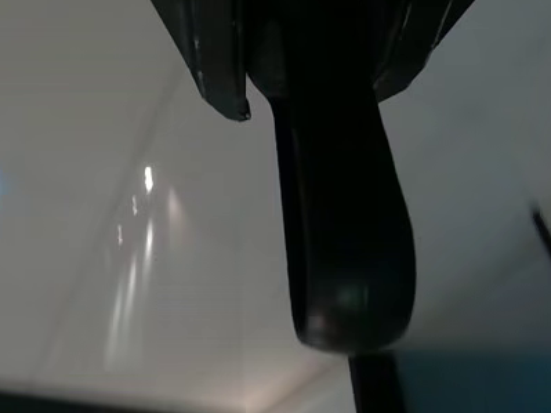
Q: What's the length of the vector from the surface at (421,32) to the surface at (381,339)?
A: About 44mm.
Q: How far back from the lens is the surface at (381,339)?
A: About 67mm.
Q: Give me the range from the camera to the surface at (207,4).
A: About 70mm.
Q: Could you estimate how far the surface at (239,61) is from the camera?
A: About 81mm.
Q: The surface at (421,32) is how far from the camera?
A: About 79mm.
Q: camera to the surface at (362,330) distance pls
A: About 65mm.
